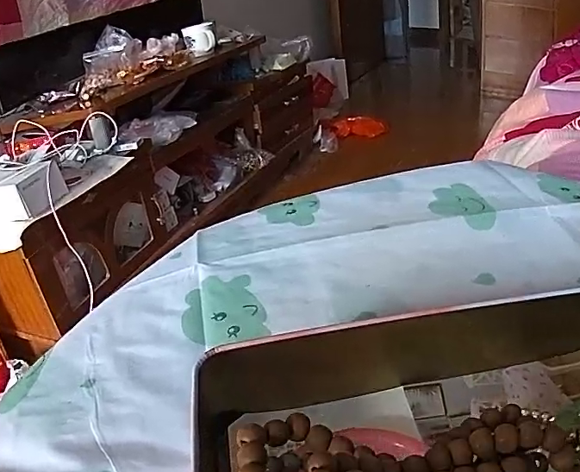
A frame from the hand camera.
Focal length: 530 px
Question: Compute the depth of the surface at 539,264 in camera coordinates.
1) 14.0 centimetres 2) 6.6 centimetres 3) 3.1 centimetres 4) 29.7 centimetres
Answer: 4

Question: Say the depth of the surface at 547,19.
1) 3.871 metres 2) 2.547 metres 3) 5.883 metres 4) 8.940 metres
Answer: 2

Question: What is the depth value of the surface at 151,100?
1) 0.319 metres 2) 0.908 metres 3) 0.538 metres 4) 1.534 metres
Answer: 4

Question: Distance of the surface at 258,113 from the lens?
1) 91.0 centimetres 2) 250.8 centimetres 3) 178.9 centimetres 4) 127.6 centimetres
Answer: 3

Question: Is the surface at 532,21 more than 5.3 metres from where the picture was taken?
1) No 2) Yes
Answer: 1

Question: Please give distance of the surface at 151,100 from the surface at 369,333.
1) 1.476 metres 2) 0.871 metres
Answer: 1

